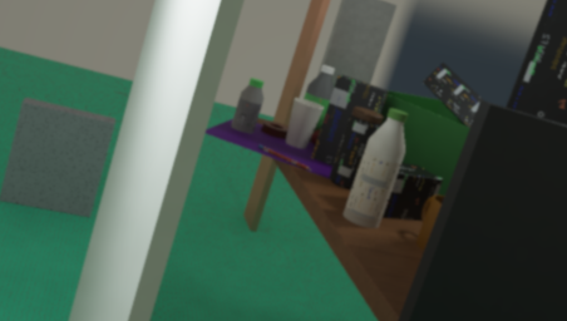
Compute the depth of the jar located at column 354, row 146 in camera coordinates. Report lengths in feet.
3.8 ft from the camera.
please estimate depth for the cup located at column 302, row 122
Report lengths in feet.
4.5 ft, roughly.
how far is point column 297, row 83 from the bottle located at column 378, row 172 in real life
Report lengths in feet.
Around 6.6 ft.
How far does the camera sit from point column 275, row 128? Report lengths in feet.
About 4.6 ft.
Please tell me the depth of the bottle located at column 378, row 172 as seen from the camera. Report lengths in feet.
Somewhere near 3.3 ft.
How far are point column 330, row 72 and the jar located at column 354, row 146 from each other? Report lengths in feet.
My estimate is 1.1 ft.
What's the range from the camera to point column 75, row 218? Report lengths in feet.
Estimated at 8.9 ft.
